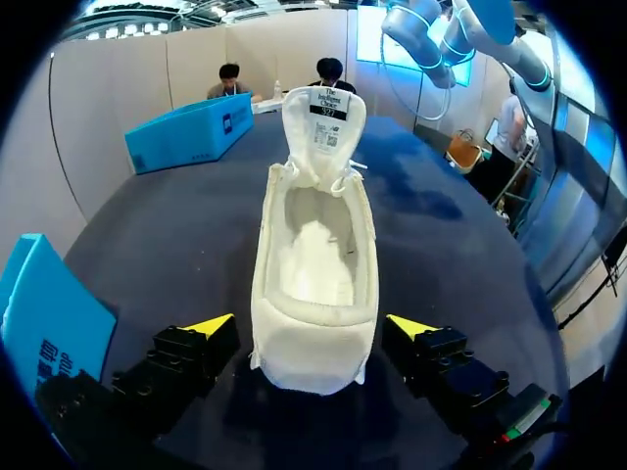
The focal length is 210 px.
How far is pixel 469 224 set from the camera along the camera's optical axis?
0.284 metres

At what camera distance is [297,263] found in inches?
8.17

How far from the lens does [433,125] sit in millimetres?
1697

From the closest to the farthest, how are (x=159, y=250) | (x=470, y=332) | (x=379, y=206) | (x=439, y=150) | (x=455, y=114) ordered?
(x=470, y=332) → (x=159, y=250) → (x=379, y=206) → (x=439, y=150) → (x=455, y=114)

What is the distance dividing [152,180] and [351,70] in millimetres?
2070

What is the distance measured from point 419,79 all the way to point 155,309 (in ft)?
7.979

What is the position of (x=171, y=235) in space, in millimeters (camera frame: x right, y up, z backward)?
(-205, 6, -256)

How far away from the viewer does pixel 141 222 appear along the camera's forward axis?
278 mm

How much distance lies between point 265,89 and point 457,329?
8.562 ft

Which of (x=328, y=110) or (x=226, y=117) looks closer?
(x=328, y=110)

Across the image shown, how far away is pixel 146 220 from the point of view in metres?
0.283

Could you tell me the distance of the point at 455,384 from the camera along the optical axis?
4.1 centimetres

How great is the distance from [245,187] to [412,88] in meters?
2.166

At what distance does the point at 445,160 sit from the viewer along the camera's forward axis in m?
0.507

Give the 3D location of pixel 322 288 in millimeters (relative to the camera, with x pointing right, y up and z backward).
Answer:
(11, -46, -193)

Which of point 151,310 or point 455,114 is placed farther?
point 455,114

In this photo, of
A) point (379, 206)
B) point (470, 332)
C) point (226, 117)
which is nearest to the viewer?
point (470, 332)

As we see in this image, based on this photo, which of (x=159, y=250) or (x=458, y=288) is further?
(x=159, y=250)

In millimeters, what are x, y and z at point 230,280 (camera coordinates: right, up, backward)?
(-86, -44, -208)

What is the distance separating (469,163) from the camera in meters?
1.342

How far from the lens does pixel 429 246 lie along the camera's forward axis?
248 mm

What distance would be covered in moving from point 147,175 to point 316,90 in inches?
21.53

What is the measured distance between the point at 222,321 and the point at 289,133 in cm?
15.4
